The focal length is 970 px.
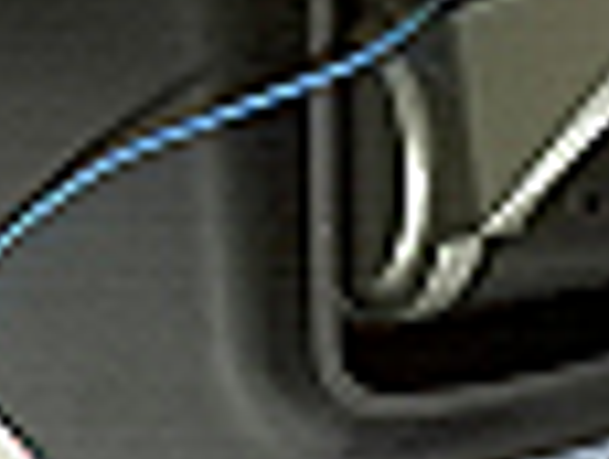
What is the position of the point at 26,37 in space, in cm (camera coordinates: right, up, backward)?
(-10.2, 7.1, -35.8)

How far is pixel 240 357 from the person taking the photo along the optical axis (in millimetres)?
397

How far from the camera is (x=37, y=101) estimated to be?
36.0cm

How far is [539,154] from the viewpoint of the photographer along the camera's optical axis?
0.322 m

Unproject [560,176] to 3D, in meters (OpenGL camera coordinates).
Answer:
(0.089, 0.019, -0.335)

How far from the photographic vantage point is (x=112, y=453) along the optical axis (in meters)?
0.383

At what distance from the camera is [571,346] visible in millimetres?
464

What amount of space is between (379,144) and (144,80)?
9.4cm

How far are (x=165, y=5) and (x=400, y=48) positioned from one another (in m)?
0.093

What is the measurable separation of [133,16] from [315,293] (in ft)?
0.417

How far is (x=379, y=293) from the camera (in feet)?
1.201

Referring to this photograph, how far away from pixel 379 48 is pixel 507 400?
17.5cm

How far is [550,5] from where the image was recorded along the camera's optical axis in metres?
0.315

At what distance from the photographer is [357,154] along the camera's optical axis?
0.364 metres
